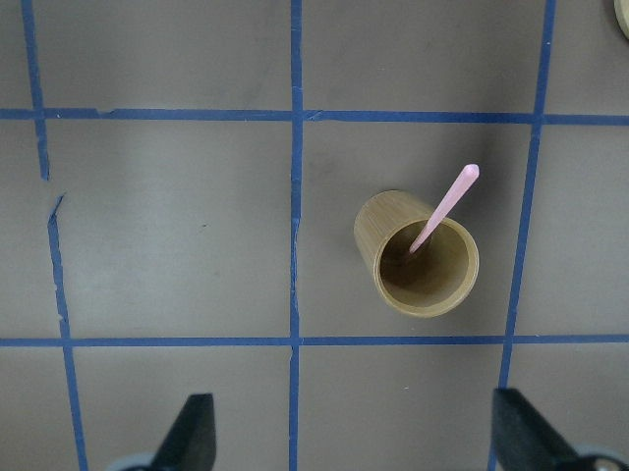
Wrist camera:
point (215, 48) distance to camera (centimeters):
42.1
point (331, 340) depth estimate (centimeters):
49.8
estimated 3D distance, point (331, 340) to point (171, 88) (centimeters):
30.3
deeper of point (171, 88) and point (492, 360):
point (492, 360)
Euclidean distance point (500, 123) to point (215, 48) (centimeters):
28.1
point (179, 285) z-depth (centimeters):
47.6
measured depth of point (500, 123) (centimeters):
44.6
point (422, 121) camera range (centimeters):
44.3
